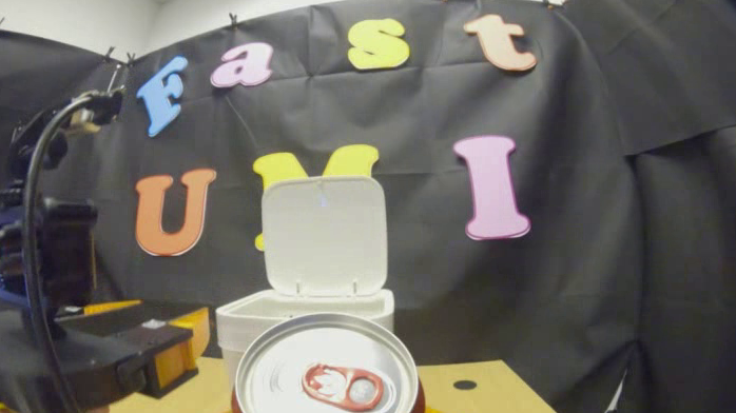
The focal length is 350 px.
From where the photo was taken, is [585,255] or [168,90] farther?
[168,90]

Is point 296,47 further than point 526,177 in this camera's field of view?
Yes

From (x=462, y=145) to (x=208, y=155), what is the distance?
2.457ft

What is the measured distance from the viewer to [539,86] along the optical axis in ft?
2.779

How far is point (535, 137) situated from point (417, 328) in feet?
2.182

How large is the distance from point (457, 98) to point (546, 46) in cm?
41.1

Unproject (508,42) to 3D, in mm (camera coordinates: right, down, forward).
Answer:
(454, -610, 886)

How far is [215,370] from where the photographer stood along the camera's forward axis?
71.6 cm

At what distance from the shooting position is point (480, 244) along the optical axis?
81.5 cm

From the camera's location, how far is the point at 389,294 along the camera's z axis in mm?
477

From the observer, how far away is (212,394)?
566mm

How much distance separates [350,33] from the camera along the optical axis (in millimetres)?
1007

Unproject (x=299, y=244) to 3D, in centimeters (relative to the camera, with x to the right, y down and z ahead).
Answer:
(-10.5, 6.7, 51.3)

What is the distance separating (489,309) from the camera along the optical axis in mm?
795

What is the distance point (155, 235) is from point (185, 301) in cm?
26.3

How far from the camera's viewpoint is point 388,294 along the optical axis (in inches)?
18.88

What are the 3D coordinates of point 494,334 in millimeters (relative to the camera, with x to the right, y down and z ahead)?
(341, 365, 784)

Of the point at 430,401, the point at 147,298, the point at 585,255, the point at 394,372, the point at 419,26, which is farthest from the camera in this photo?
the point at 419,26

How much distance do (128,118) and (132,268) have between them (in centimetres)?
66.2

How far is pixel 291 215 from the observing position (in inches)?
20.29

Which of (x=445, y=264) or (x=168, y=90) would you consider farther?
(x=168, y=90)

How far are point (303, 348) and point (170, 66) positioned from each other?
4.593 ft

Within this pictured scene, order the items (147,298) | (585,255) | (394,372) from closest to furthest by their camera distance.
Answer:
(394,372), (585,255), (147,298)
